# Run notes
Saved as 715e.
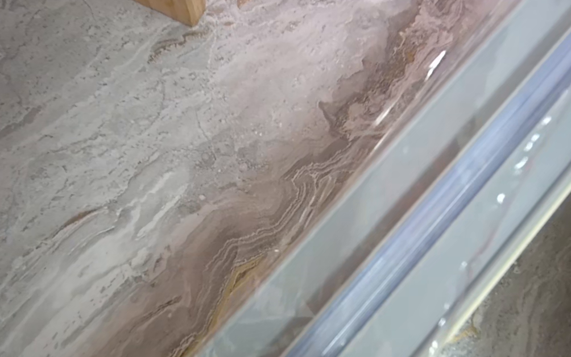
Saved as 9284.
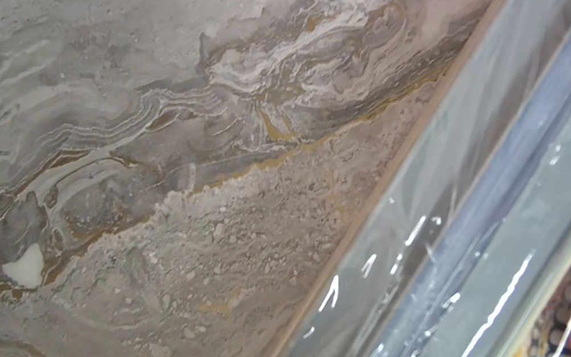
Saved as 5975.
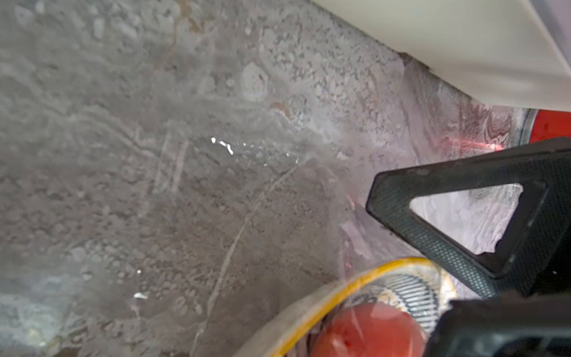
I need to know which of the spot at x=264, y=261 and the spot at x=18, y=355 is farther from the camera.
The spot at x=264, y=261.
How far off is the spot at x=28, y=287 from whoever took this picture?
About 8.2cm.
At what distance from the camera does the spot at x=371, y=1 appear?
About 11.9cm.
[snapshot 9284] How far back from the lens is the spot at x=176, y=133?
About 18.2cm.
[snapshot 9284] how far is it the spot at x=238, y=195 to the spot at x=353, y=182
About 5.1cm.
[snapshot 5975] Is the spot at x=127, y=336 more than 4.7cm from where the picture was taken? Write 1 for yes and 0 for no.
1
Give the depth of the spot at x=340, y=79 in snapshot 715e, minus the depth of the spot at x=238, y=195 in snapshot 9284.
2.6cm.
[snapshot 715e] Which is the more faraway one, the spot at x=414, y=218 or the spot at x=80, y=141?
The spot at x=80, y=141.
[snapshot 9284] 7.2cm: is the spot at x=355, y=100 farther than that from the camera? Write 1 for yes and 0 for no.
1
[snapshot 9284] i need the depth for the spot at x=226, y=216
About 17.2cm.
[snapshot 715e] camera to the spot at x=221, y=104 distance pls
About 19.5cm.
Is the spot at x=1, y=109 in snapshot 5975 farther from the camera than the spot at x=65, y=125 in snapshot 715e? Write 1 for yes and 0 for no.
0
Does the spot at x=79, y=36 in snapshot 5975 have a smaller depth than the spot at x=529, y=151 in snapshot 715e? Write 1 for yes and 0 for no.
1
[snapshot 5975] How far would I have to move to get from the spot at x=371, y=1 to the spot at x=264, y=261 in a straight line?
About 8.4cm.
